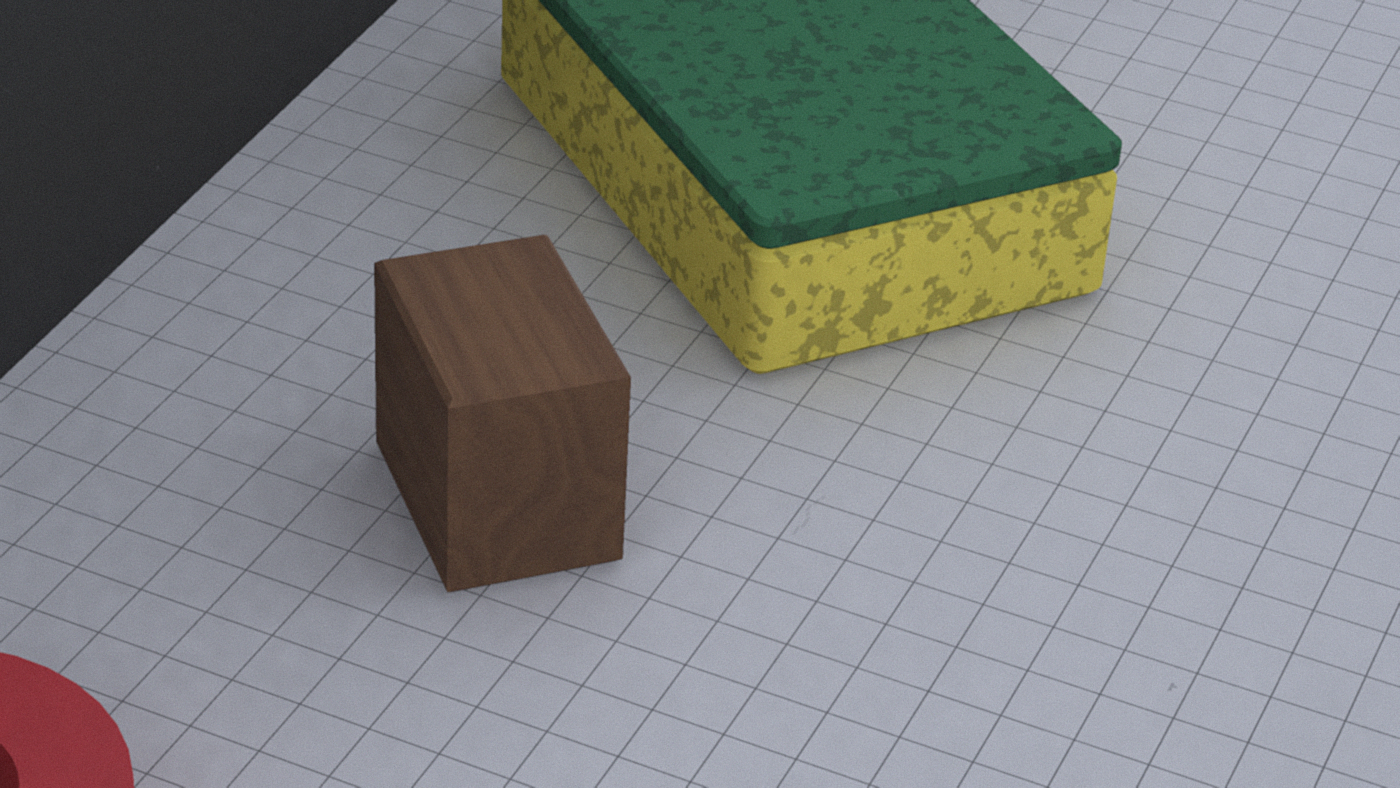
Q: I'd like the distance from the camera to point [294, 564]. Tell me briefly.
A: The z-distance from the camera to point [294, 564] is 51.8 cm.
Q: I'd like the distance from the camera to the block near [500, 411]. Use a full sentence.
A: The z-distance from the camera to the block near [500, 411] is 49.6 cm.
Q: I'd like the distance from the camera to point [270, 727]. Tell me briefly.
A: The z-distance from the camera to point [270, 727] is 48.7 cm.
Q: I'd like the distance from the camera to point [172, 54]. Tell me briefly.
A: The z-distance from the camera to point [172, 54] is 58.1 cm.
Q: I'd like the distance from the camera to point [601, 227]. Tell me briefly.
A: The z-distance from the camera to point [601, 227] is 60.1 cm.
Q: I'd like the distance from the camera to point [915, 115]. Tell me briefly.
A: The z-distance from the camera to point [915, 115] is 57.6 cm.
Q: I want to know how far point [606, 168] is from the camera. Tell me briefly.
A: Judging by eye, point [606, 168] is 60.1 cm from the camera.
